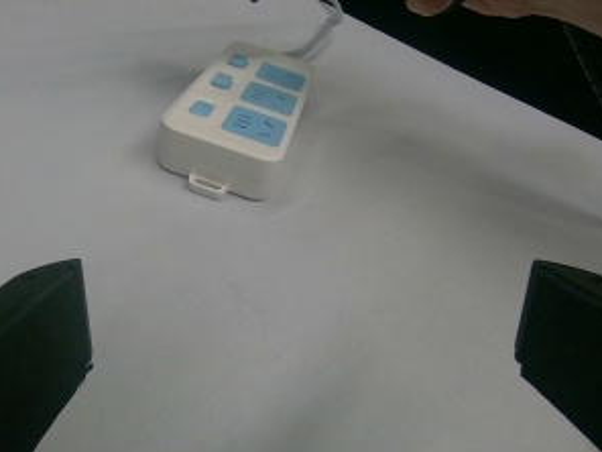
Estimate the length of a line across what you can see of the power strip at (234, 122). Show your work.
Physical span: about 7.1 cm
Opposite edges: (173, 103), (290, 139)
Span in the image = sqrt((290 - 173)^2 + (139 - 103)^2) = 122 px
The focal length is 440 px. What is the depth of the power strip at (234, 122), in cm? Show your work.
Depth = focal length * physical span / span in the image = 440 * 7.1 / 122 = 25.6 cm
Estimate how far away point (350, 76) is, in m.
0.444
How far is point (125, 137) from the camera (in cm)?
26.9
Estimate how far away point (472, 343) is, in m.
0.220
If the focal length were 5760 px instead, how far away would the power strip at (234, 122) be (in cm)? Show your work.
Depth = focal length * physical span / span in the image = 5760 * 7.1 / 122 = 335.2 cm
